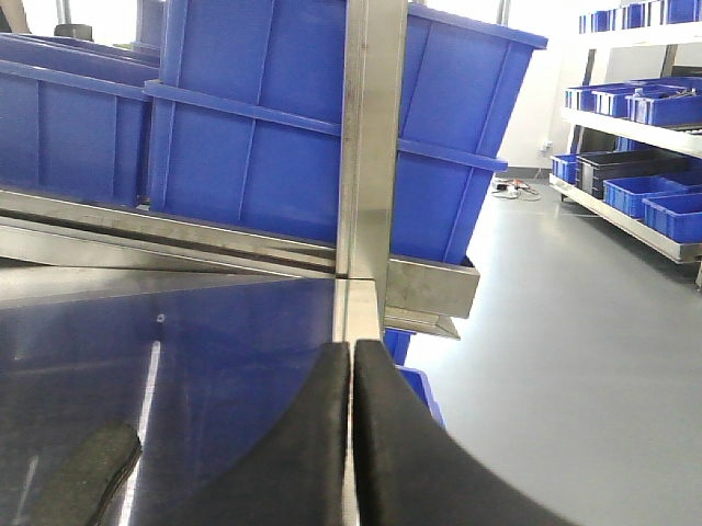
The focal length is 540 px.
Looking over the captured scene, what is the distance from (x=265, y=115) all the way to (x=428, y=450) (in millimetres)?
648

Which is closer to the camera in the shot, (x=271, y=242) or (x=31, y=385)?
(x=31, y=385)

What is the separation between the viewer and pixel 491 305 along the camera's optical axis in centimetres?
255.1

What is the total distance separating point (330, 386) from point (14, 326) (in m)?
0.520

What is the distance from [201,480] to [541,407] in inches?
67.05

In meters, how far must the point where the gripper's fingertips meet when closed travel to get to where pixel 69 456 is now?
0.298

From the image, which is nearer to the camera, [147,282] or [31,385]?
[31,385]

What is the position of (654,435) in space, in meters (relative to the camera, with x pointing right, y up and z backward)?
(0.949, -0.592, -1.732)

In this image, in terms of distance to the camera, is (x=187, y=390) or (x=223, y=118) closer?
(x=187, y=390)

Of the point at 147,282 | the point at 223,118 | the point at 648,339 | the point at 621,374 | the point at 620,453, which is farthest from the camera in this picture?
the point at 648,339

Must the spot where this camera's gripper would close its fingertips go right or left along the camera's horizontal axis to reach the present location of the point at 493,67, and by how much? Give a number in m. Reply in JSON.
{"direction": "right", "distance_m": 0.176}

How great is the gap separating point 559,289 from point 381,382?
2883mm

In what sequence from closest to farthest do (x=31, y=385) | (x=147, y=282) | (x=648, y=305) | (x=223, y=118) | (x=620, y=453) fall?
(x=31, y=385) < (x=147, y=282) < (x=223, y=118) < (x=620, y=453) < (x=648, y=305)

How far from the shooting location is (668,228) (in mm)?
2990

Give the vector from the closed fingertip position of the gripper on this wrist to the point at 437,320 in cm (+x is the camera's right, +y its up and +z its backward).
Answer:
(12.0, -7.4, -65.3)

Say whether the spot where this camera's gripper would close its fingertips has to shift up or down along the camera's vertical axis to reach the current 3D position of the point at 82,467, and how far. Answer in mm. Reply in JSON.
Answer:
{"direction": "down", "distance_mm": 103}

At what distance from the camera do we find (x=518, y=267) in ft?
9.897

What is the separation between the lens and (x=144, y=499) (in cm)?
32.5

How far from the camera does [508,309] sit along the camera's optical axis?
8.285 feet

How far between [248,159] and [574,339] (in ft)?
6.488

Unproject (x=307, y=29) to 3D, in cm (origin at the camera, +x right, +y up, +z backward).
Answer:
(-5.4, 26.7, -66.5)

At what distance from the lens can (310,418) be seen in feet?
0.278

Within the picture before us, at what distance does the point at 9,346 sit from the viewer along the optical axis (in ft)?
1.560

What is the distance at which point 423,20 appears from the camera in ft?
2.125

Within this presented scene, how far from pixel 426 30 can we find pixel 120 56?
717 mm

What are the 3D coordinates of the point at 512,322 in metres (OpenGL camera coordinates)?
(0.704, -0.330, -2.399)

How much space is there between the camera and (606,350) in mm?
2229
